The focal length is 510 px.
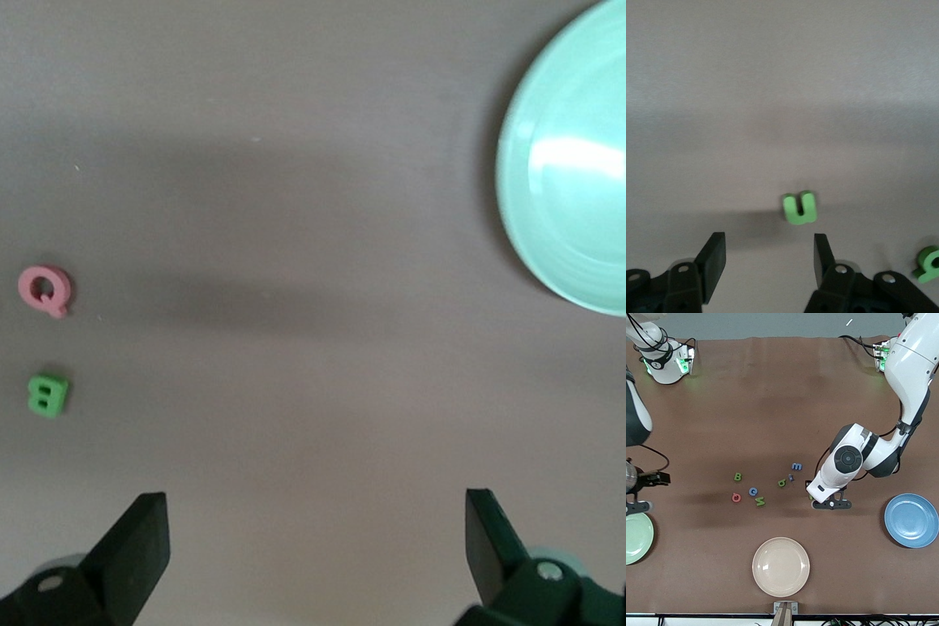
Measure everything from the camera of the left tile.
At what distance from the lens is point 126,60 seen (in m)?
0.325

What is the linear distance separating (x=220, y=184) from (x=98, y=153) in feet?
0.271

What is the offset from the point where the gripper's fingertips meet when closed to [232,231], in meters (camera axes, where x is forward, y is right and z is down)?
(0.188, -0.056, -0.116)

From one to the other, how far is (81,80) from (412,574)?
0.452m

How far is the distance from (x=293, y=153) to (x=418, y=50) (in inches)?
3.94

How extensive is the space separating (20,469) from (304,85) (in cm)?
37.1

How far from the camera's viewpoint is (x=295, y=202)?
1.123 feet

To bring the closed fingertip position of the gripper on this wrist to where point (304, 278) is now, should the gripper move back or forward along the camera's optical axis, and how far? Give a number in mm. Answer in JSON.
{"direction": "forward", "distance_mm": 194}

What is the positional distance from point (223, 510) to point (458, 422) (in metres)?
0.206

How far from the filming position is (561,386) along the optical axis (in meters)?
0.367

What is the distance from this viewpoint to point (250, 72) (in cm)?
32.1

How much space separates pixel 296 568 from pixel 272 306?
0.235 meters

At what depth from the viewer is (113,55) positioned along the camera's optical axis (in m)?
0.324

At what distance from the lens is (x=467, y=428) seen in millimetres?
383

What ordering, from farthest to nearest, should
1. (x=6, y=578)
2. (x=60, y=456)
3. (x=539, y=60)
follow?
(x=6, y=578) > (x=60, y=456) > (x=539, y=60)

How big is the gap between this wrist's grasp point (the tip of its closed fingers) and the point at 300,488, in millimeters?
260

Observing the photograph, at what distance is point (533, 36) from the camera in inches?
11.81

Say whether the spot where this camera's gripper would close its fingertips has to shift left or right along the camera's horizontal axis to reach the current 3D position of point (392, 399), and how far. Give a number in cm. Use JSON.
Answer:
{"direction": "right", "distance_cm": 5.9}

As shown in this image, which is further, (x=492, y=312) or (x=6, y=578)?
(x=6, y=578)

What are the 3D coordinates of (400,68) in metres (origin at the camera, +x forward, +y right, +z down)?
(0.312, 0.055, -0.153)

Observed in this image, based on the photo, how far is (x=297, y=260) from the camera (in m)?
0.354

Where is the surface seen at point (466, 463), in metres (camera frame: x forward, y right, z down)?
(0.392, 0.122, 0.120)

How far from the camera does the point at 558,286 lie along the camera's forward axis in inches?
12.83

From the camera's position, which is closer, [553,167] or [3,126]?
[553,167]

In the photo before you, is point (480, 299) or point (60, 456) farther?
point (60, 456)

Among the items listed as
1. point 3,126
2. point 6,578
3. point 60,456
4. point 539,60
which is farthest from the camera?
point 6,578

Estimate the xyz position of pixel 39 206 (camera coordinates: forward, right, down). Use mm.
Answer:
(357, -186, -72)
